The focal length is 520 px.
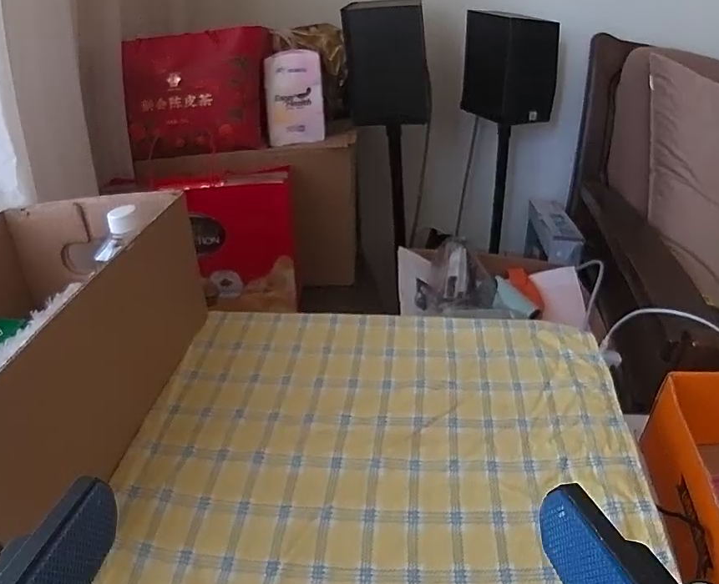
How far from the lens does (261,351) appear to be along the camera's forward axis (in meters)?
0.483

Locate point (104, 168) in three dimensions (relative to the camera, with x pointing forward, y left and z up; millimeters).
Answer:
(786, 430, 218)

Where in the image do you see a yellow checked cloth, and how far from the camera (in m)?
(382,446), 0.379 m

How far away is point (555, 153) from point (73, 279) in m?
1.066

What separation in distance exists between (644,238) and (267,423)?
2.361 ft

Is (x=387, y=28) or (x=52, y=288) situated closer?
(x=52, y=288)

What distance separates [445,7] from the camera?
0.991 m

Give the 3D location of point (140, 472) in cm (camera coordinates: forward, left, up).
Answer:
(34.8, 16.6, -13.6)

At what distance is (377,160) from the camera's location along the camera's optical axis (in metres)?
1.118

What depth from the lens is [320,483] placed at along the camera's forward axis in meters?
0.347

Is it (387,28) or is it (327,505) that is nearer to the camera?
(327,505)

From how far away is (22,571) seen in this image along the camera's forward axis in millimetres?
59

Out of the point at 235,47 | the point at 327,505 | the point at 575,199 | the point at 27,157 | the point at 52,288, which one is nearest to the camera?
the point at 327,505

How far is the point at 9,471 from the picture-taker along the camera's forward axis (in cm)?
23.1

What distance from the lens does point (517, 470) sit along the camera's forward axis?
0.354 m

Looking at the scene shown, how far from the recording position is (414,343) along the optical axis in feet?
1.622

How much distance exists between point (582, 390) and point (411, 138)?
82.5 cm

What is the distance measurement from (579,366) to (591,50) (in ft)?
2.959
